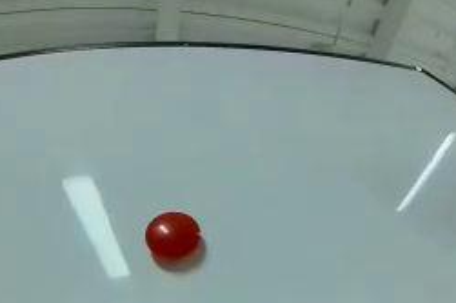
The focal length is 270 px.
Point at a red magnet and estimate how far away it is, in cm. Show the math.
Pixel: (173, 233)
Endpoints: (146, 236), (200, 236)
Size in pixels = 200 - 146 = 54 px
Actual size ~ 2.7 cm
Distance from the camera = focal length * actual size / size in pixels = 270 * 2.7 / 54 = 13.5 cm
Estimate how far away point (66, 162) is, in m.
0.172
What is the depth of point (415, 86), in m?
0.470
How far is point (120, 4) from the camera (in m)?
1.174
